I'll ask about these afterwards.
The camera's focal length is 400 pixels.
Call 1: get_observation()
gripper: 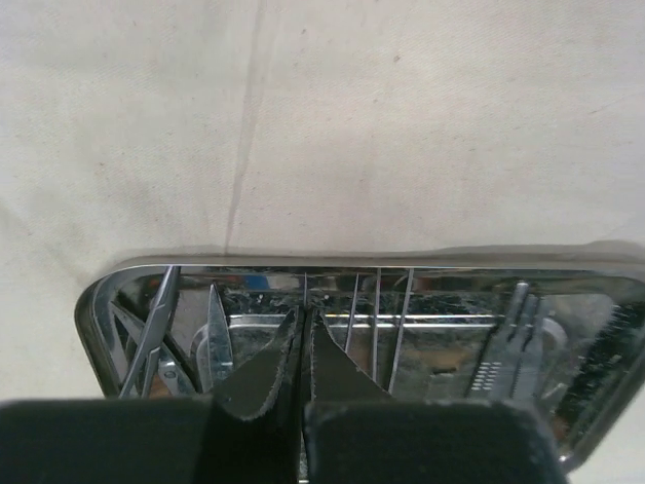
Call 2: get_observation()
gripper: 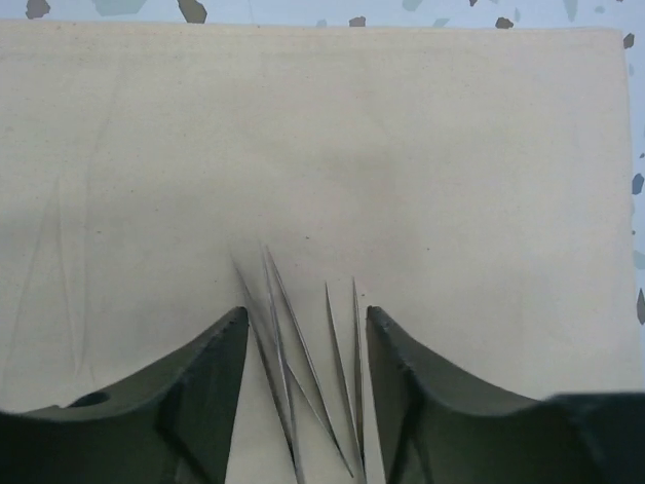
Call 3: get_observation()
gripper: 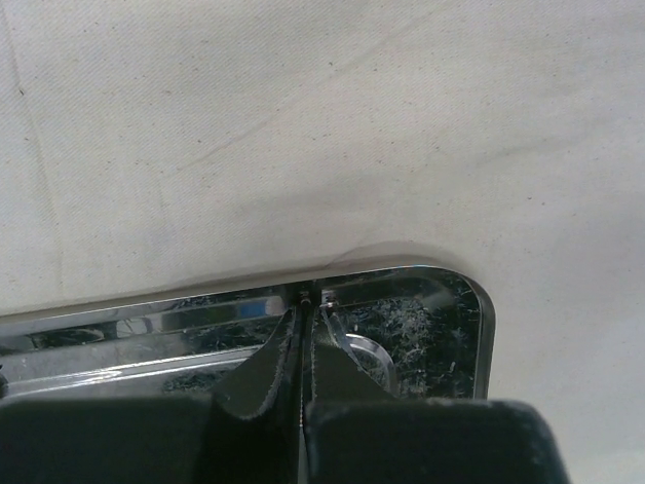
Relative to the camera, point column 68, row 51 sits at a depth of 10.4 cm.
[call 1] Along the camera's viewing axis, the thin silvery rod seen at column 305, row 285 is 15.6 cm out.
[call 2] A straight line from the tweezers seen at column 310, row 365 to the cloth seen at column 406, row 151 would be 12.8 cm long.
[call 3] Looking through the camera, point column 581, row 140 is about 12.9 cm away.
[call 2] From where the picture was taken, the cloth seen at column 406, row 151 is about 22.3 cm away.
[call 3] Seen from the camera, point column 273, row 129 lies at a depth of 11.8 cm.
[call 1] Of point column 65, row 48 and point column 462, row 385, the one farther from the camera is point column 462, row 385.
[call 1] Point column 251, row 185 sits 13.3 cm from the camera.
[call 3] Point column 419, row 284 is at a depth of 14.7 cm.
